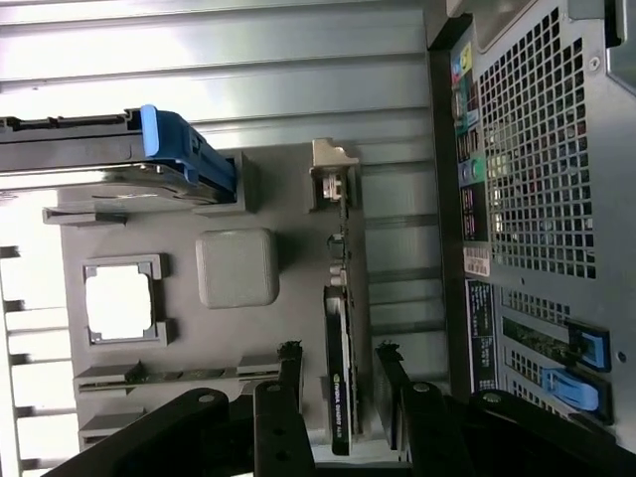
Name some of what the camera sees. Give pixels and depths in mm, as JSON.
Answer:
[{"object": "blue caddy", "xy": [185, 155], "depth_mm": 139}, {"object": "processor", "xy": [119, 302], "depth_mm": 267}, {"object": "gpu", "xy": [339, 368], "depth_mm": 211}]

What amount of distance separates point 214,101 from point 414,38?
155mm

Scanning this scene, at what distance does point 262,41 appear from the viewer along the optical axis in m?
0.286

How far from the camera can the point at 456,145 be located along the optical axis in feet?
0.886

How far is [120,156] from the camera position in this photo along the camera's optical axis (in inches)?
5.18

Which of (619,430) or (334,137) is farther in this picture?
(334,137)

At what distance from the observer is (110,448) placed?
7.8 centimetres

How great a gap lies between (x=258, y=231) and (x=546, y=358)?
15.7cm

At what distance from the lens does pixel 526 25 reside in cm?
18.0

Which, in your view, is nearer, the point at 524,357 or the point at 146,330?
the point at 524,357

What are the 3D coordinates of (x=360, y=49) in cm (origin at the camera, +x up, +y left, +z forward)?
(14.2, -3.2, 28.5)

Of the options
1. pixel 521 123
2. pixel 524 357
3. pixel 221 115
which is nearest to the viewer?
pixel 521 123

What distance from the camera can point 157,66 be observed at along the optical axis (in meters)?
0.287

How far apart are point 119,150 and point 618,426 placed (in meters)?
0.205

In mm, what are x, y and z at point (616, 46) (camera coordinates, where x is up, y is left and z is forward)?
(69, -105, 135)

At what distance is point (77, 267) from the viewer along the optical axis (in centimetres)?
28.0

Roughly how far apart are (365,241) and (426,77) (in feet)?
0.424

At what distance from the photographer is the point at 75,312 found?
11.09 inches
